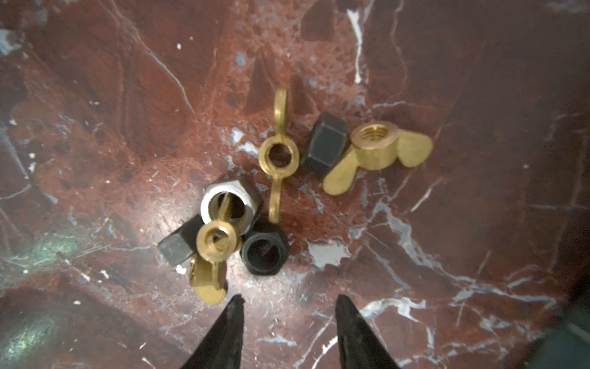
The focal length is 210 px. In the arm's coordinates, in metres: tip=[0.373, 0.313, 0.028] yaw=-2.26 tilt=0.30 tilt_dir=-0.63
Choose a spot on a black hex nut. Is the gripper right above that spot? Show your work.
Black hex nut: at (263, 252)
Going straight down, the gripper lands at: (291, 281)
Offset right in the picture ≈ -0.014 m
Offset up in the picture ≈ 0.018 m
Picture right, in the arm's axes = (cos(yaw), sin(yaw)) = (cos(-2.26), sin(-2.26)) = (-0.636, -0.772)
Picture up, in the arm's axes = (-sin(yaw), cos(yaw)) = (0.772, -0.636)
Move = offset right · picture right + offset up · picture up = -0.014 · (-0.636, -0.772) + 0.018 · (0.772, -0.636) = (0.023, -0.001) m
Goal = tip + move = (0.373, 0.313) + (0.023, -0.001) = (0.396, 0.312) m
Length of the move = √(0.023² + (-0.001)²) = 0.023 m
Lined up (within 0.02 m)? 0.023 ≥ 0.02, so no
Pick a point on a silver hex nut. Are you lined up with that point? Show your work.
Silver hex nut: at (228, 205)
Going straight down, the gripper lands at: (291, 281)
Offset right in the picture ≈ -0.026 m
Offset up in the picture ≈ 0.043 m
Picture right, in the arm's axes = (cos(yaw), sin(yaw)) = (cos(-2.26), sin(-2.26)) = (-0.636, -0.772)
Picture up, in the arm's axes = (-sin(yaw), cos(yaw)) = (0.772, -0.636)
Move = offset right · picture right + offset up · picture up = -0.026 · (-0.636, -0.772) + 0.043 · (0.772, -0.636) = (0.050, -0.007) m
Goal = tip + move = (0.373, 0.313) + (0.050, -0.007) = (0.423, 0.306) m
Length of the move = √(0.050² + (-0.007)²) = 0.050 m
Lined up (within 0.02 m)? 0.050 ≥ 0.02, so no
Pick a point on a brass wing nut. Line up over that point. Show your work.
Brass wing nut: at (217, 239)
Going straight down, the gripper lands at: (291, 281)
Offset right in the picture ≈ -0.030 m
Offset up in the picture ≈ 0.031 m
Picture right, in the arm's axes = (cos(yaw), sin(yaw)) = (cos(-2.26), sin(-2.26)) = (-0.636, -0.772)
Picture up, in the arm's axes = (-sin(yaw), cos(yaw)) = (0.772, -0.636)
Move = offset right · picture right + offset up · picture up = -0.030 · (-0.636, -0.772) + 0.031 · (0.772, -0.636) = (0.043, 0.003) m
Goal = tip + move = (0.373, 0.313) + (0.043, 0.003) = (0.416, 0.316) m
Length of the move = √(0.043² + 0.003²) = 0.043 m
Lined up to begin with (within 0.02 m)? 0.043 ≥ 0.02, so no
